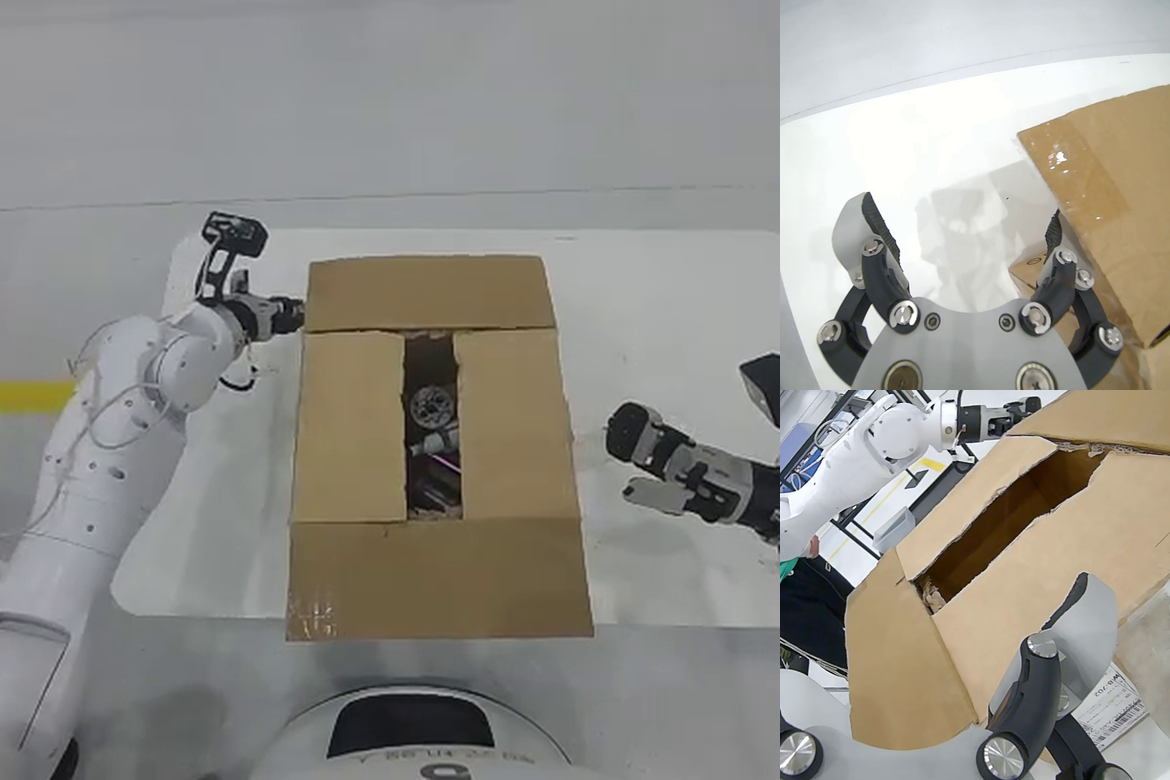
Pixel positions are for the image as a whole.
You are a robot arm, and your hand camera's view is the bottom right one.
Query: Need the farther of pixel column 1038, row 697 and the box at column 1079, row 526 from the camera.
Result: box at column 1079, row 526
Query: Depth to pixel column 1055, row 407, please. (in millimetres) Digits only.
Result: 364
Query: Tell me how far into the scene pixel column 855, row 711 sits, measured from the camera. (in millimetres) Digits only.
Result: 253
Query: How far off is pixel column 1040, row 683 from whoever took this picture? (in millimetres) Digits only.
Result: 81
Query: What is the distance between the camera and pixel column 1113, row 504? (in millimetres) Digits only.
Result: 234
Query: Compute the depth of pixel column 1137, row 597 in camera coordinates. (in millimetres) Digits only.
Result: 187
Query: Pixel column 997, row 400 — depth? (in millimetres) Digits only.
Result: 2968
